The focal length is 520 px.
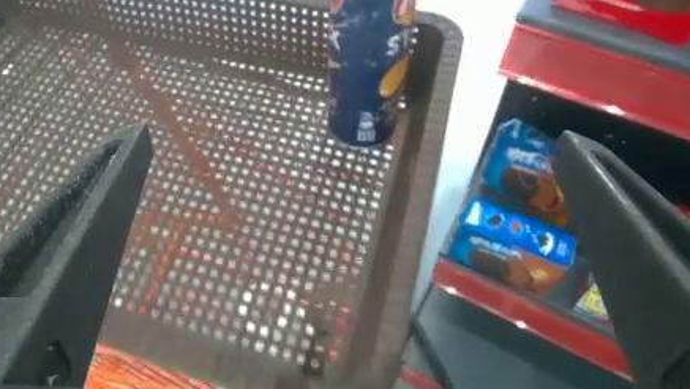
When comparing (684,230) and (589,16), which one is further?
(589,16)

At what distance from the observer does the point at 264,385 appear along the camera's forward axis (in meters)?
0.31

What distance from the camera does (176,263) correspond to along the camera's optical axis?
420 millimetres

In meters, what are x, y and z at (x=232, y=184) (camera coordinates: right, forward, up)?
(-0.102, 0.462, 0.010)

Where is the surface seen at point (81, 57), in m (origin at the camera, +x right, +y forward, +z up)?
(-0.289, 0.540, 0.150)

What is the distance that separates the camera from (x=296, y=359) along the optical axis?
0.38 metres

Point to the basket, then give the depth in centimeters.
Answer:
(43, 122), 49.3 centimeters

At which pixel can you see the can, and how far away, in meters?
(370,43), 0.376 meters

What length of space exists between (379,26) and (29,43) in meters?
0.43

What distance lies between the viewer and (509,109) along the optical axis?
2.630 ft

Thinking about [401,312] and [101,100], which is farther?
[101,100]

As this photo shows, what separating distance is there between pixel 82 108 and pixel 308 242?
27.7cm

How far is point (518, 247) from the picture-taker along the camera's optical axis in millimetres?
654

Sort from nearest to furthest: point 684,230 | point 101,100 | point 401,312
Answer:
point 684,230 < point 401,312 < point 101,100

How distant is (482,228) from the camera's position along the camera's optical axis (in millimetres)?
665

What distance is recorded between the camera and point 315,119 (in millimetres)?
504

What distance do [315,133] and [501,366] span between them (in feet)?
2.63

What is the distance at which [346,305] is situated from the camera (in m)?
0.41
